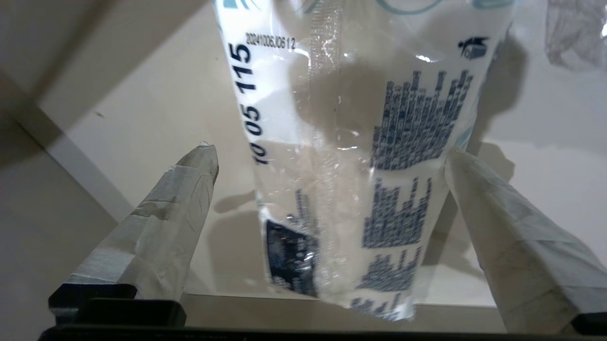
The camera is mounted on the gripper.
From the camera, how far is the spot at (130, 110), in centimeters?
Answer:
Maybe 24.5cm.
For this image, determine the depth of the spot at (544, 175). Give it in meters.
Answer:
0.155m.
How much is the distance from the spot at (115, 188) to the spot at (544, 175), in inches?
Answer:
About 14.3in, straight-line.
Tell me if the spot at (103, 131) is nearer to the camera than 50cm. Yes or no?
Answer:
Yes
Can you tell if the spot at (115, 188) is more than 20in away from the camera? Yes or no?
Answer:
No
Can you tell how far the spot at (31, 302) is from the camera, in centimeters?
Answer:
Roughly 28.8cm from the viewpoint.
